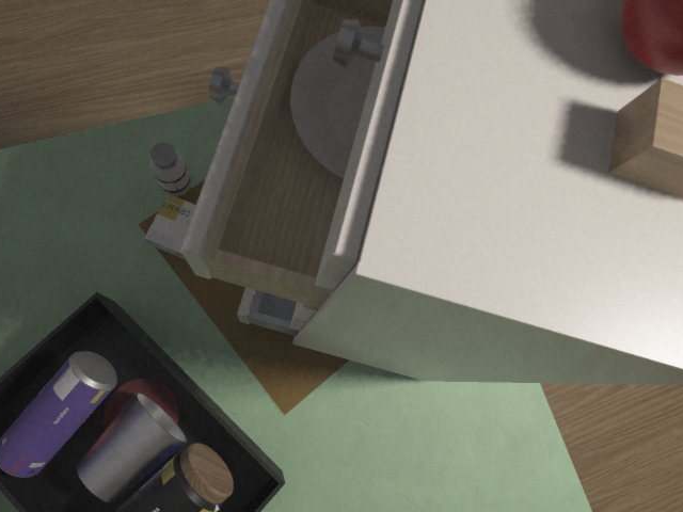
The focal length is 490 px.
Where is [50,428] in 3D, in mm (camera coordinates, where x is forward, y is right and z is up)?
(464, -284, -168)

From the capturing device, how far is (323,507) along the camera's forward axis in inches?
23.54

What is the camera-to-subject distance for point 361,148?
23.9 centimetres

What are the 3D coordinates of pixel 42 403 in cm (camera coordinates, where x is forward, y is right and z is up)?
(46.4, -29.2, -14.4)

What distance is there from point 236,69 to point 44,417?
116.5 centimetres

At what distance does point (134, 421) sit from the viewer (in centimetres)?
51.0

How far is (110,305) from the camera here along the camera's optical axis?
543mm

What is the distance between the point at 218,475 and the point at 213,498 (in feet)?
0.087

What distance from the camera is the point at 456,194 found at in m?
0.232

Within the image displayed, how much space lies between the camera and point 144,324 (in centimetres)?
61.5

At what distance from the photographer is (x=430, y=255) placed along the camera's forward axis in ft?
0.730

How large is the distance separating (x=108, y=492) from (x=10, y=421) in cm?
16.8

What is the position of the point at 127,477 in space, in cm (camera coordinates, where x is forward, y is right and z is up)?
(50.6, -22.6, -23.3)

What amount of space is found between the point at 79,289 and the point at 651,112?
62.1cm

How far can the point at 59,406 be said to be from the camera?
1.510 feet

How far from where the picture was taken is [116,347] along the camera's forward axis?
0.600 metres

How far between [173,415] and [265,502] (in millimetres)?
157

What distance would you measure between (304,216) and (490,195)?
0.192 metres
